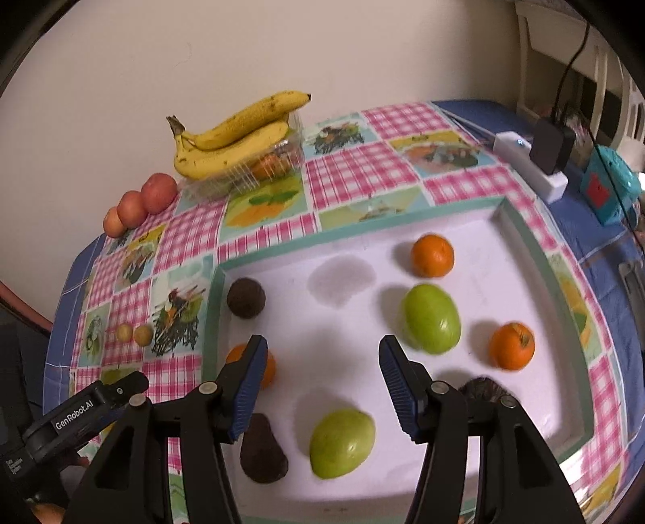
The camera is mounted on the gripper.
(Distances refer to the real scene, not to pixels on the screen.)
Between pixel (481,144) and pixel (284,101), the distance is 28.4 cm.
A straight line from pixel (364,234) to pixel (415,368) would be 14.6 cm long.
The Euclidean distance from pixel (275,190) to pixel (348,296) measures 18.5 cm.
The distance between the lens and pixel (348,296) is 20.4 cm.
